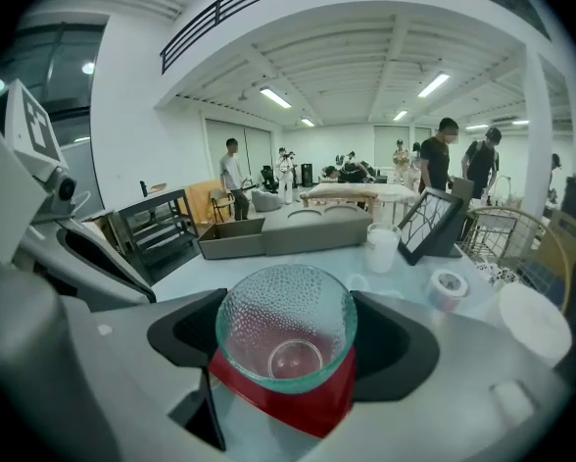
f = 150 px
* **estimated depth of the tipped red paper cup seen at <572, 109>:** Not visible.
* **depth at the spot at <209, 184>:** 308cm.
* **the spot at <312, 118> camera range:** 417cm.
